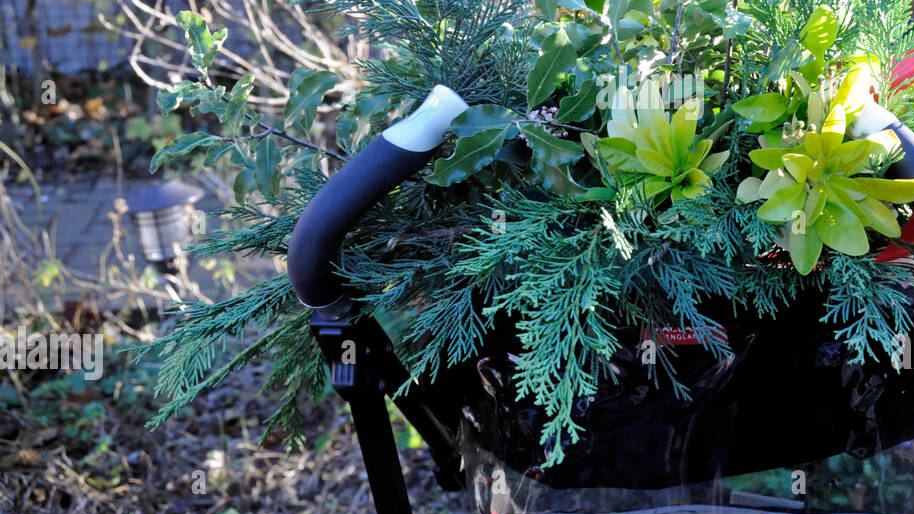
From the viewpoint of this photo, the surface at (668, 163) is 103.3 centimetres away.
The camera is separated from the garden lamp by 243.1 centimetres.
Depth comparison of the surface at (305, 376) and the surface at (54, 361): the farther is the surface at (54, 361).
